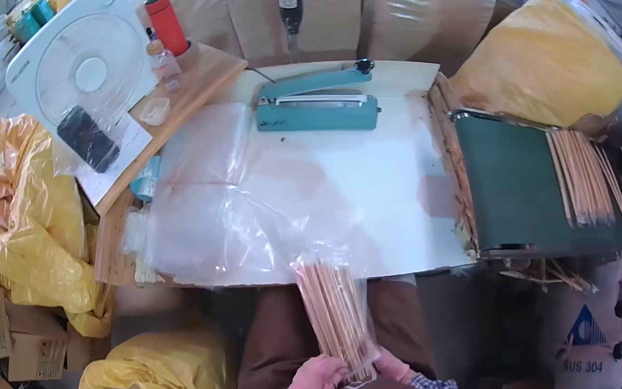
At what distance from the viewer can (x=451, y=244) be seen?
1.910 ft

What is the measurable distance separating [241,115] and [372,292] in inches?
21.78

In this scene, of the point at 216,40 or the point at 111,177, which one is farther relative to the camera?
the point at 216,40

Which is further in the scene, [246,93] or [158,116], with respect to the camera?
[246,93]

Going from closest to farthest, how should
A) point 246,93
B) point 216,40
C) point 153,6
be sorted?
point 153,6
point 246,93
point 216,40

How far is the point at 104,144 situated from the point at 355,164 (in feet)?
1.96

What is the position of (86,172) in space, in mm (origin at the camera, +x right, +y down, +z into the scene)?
(-567, -63, 544)

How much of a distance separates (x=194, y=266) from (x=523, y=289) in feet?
4.28

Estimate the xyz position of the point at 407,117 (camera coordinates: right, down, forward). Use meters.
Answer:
(0.268, -0.218, 0.736)

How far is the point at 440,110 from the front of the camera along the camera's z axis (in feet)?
2.33

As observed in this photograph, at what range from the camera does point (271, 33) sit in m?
0.98

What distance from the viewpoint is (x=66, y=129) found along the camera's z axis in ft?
1.38

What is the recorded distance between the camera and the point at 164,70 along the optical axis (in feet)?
1.95

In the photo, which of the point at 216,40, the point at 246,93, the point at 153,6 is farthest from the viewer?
the point at 216,40

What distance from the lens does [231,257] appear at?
578 mm

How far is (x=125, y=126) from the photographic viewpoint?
1.907ft

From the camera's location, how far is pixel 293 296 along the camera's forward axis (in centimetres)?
53.1

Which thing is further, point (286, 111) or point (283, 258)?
point (286, 111)

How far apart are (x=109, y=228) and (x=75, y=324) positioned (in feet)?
1.57

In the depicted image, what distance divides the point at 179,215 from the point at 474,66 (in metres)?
0.94

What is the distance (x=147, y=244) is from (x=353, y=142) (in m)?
0.58

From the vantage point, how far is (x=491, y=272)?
3.114 feet

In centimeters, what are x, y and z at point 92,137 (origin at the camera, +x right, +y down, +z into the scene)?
(-47.6, -13.0, 46.9)
